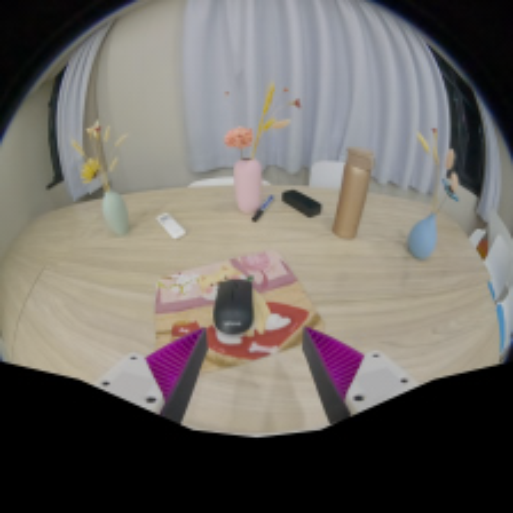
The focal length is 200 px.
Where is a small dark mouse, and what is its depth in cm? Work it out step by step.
Position in the image: (234, 301)
Endpoints: (214, 306), (253, 306)
Apparent span = 253 - 214 = 39 px
Real span ≈ 5.7 cm
Distance from the camera = focal length × real span / apparent span = 200 × 5.7 / 39 = 29.2 cm
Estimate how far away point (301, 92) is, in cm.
67.4
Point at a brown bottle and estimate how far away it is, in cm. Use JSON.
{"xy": [358, 166], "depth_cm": 33.9}
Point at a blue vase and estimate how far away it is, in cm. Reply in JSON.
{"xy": [422, 237], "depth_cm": 35.1}
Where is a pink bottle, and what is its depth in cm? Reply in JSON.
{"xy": [246, 172], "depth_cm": 45.7}
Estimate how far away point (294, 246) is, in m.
0.44
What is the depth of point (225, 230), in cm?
48.7
